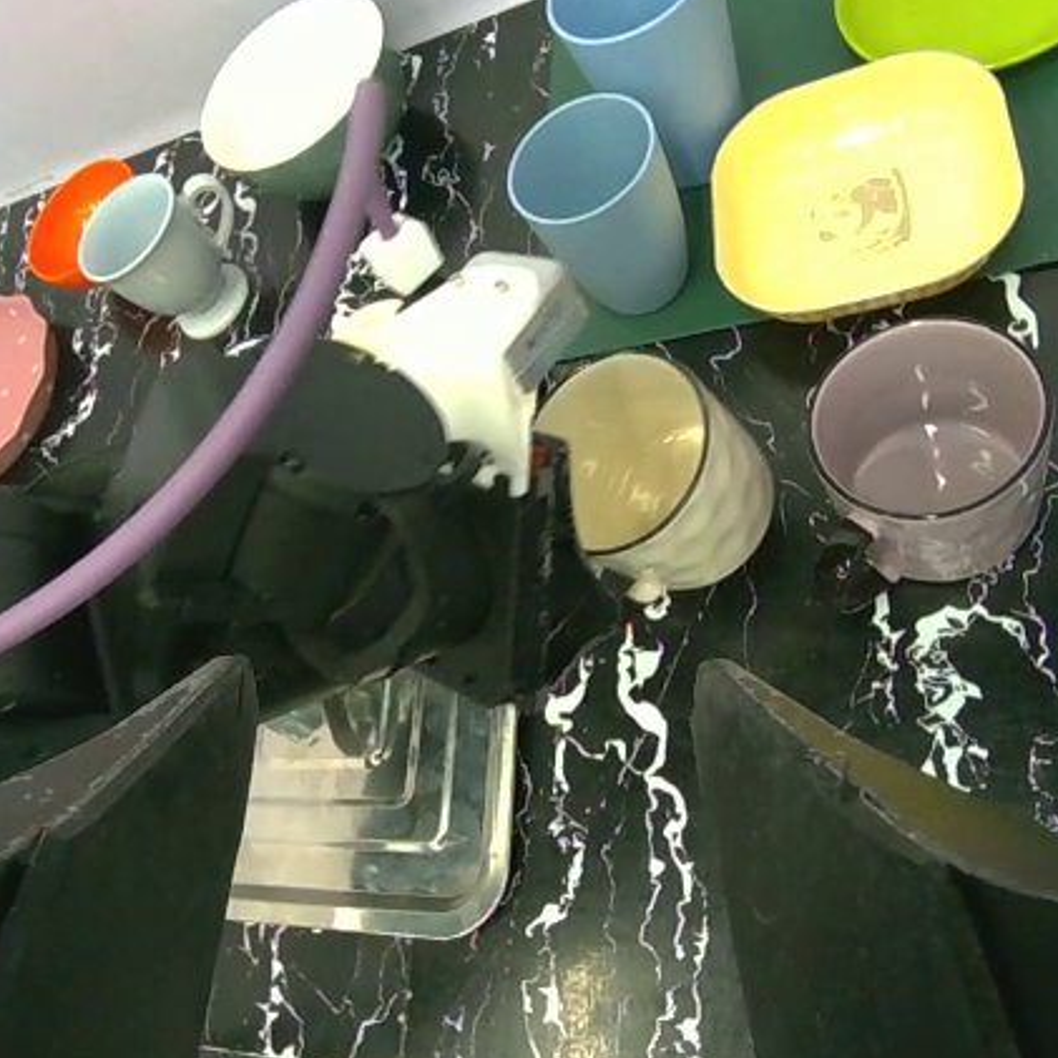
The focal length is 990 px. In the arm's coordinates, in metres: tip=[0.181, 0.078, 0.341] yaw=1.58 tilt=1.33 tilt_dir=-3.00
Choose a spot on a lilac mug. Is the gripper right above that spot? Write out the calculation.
Lilac mug: at (931, 418)
Where the gripper would land: (846, 884)
Offset right in the picture: about 0.070 m
Offset up in the picture: about 0.198 m
Picture right, in the arm's axes = (cos(yaw), sin(yaw)) = (cos(1.58), sin(1.58)) = (-0.009, 1.000)
Picture up, in the arm's axes = (-sin(yaw), cos(yaw)) = (-1.000, -0.009)
Move = offset right * picture right + offset up * picture up = 0.070 * (-0.009, 1.000) + 0.198 * (-1.000, -0.009) = (-0.199, 0.068) m
New position = tip + move = (0.181, 0.078) + (-0.199, 0.068) = (-0.018, 0.146) m
Length of the move = sqrt((-0.199)^2 + 0.068^2) = 0.210 m
Lined up (within 0.02 m)? 0.210 >= 0.02, so no
